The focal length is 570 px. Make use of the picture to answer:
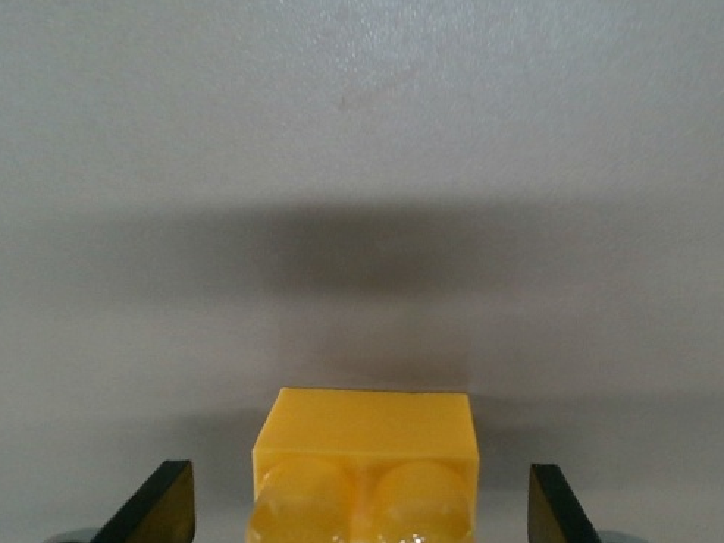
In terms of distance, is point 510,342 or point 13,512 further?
point 13,512

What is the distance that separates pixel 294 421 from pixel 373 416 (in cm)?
2.4

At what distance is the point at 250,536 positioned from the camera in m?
0.143

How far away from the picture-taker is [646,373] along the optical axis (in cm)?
18.1

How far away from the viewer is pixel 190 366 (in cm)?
19.1

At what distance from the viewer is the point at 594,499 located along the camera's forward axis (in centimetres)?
19.4

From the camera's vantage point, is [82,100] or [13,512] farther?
[13,512]

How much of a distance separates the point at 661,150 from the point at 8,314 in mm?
212

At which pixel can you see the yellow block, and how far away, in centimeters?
(364, 487), 15.3 centimeters

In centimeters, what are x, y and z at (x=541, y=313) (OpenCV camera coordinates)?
(5.7, 1.3, 17.8)

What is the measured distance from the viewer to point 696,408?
18.3 centimetres

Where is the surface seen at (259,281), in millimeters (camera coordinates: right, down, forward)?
(-32, 3, 182)

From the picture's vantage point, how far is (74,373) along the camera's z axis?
19.5cm

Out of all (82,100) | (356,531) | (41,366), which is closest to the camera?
(356,531)

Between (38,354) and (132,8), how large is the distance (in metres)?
0.114

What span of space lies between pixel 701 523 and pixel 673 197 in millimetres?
118

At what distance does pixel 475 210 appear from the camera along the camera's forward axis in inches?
6.76

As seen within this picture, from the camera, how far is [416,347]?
0.184 m
